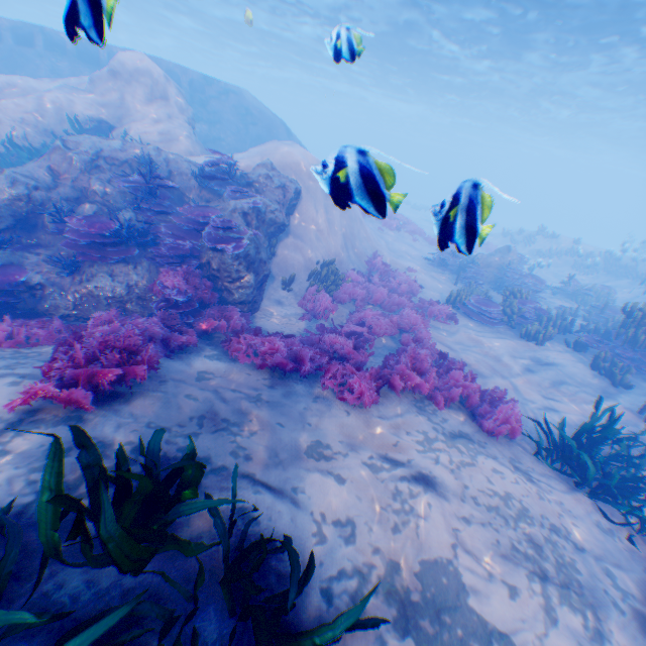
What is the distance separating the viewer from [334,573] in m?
3.06

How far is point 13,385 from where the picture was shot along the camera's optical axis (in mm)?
3838

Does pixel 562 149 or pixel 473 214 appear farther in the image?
pixel 562 149

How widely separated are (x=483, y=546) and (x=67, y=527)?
169 inches

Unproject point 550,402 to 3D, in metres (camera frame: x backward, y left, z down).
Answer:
(-8.09, -5.70, 1.99)

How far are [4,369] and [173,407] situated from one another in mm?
2221

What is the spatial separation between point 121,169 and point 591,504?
42.1 feet

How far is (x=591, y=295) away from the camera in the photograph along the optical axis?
52.9 ft

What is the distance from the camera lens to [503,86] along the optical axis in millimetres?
29500

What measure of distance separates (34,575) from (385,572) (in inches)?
116

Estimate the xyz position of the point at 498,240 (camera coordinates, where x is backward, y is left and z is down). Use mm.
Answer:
(-28438, -15418, -7243)

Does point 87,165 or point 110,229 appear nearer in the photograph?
point 110,229

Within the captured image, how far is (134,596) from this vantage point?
7.77 feet

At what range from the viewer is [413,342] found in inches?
330

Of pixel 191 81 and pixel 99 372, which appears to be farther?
pixel 191 81

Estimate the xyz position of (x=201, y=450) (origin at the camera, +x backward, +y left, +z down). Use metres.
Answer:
(-3.59, 1.35, 1.42)

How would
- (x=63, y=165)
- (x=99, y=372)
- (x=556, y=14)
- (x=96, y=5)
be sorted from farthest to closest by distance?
(x=556, y=14) → (x=63, y=165) → (x=99, y=372) → (x=96, y=5)

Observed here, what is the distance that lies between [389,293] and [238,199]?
586 centimetres

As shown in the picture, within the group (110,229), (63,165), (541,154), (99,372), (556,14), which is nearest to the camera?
(99,372)

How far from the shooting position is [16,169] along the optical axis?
27.2 ft

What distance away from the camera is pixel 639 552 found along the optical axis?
15.9ft

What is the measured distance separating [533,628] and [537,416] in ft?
16.9

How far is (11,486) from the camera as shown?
273cm
